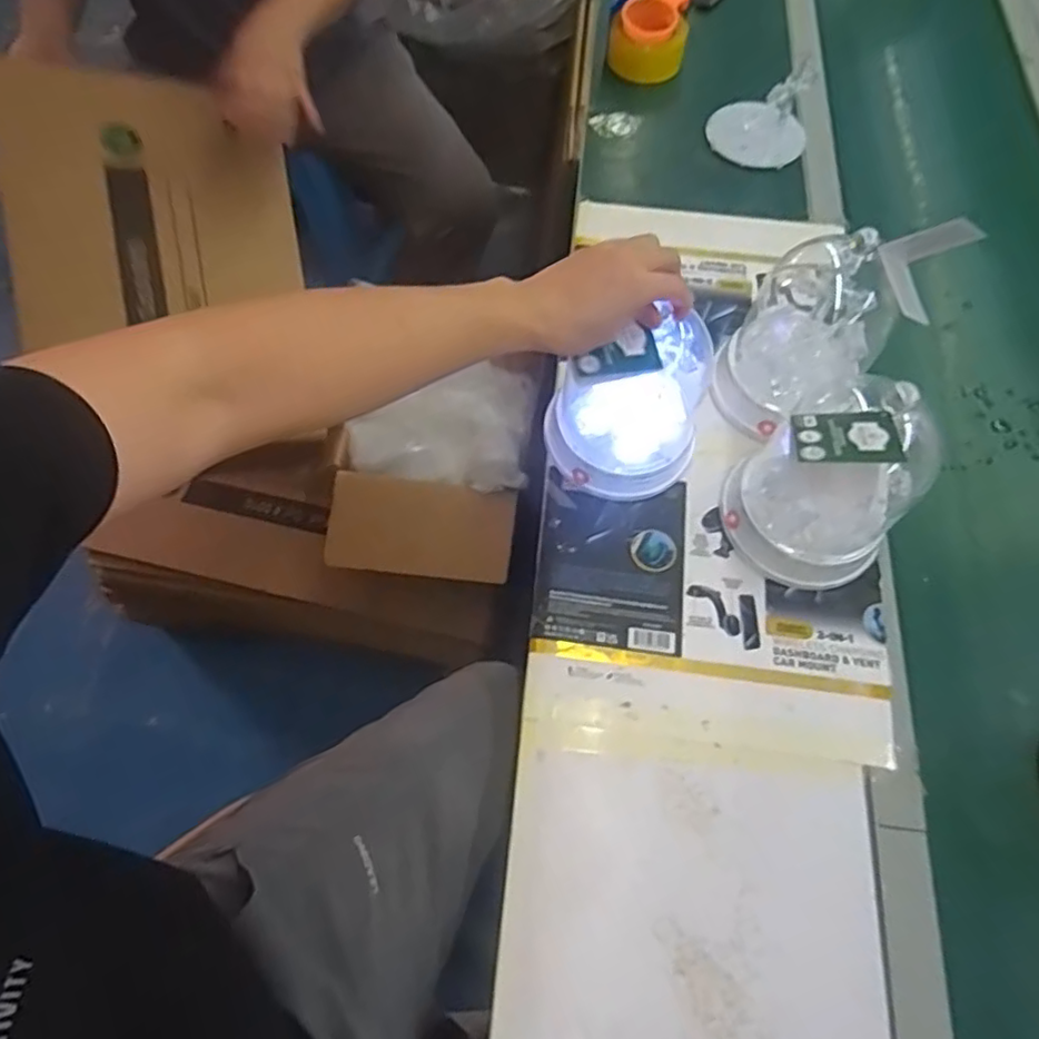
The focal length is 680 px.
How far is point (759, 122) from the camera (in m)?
0.868
